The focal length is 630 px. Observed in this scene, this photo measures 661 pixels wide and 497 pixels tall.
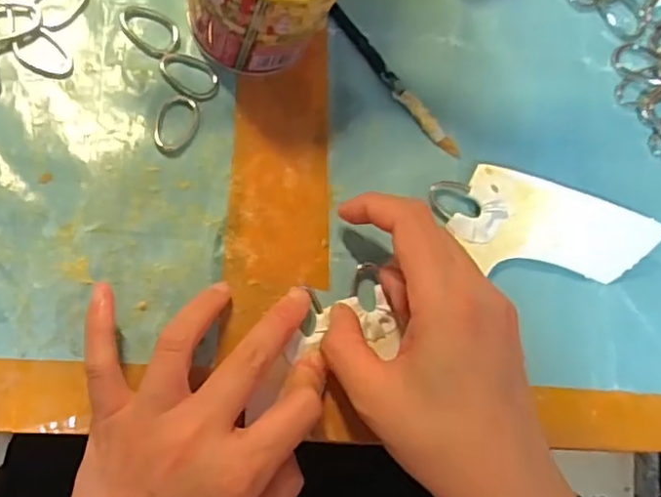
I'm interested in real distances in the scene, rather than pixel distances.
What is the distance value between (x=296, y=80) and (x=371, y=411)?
0.548 feet

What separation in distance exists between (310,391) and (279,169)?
10.9 cm

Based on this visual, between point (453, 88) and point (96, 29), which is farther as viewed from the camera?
point (453, 88)

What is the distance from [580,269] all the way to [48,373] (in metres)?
0.273

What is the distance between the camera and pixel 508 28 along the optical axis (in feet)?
1.194

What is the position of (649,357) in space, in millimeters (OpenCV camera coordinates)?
(166, 59, 358)

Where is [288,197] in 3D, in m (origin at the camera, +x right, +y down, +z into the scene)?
(-0.022, -0.024, 0.309)

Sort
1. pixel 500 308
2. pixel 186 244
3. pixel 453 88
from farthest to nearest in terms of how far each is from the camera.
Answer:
1. pixel 453 88
2. pixel 186 244
3. pixel 500 308

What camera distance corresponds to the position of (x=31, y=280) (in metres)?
0.269

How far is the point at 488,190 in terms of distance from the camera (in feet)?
1.104

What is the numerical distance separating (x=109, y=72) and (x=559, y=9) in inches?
9.65

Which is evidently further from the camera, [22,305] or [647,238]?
[647,238]

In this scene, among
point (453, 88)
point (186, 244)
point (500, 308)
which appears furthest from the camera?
point (453, 88)

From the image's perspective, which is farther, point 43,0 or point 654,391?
point 654,391

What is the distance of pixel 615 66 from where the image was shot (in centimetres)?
38.1

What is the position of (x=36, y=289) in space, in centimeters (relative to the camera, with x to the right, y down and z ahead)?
(-13.5, 1.8, 26.9)

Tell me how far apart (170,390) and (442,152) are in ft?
0.610

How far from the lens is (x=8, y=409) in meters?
0.258

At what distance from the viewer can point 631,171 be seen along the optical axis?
1.237 feet

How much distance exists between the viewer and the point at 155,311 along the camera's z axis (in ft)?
0.933

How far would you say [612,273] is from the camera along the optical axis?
35.5 centimetres

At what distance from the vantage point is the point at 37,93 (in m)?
0.280

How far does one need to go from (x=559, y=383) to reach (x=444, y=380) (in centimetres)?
13.0
